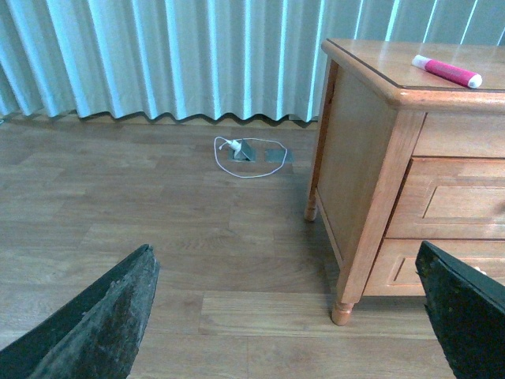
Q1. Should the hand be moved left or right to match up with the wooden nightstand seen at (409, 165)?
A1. right

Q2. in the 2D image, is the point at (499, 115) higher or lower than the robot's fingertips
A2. higher

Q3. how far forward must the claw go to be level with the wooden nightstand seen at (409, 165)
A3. around 32.0 cm

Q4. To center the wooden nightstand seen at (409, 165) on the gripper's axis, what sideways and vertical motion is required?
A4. right 21.0 cm / down 11.8 cm

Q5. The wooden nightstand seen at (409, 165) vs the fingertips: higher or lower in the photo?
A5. higher

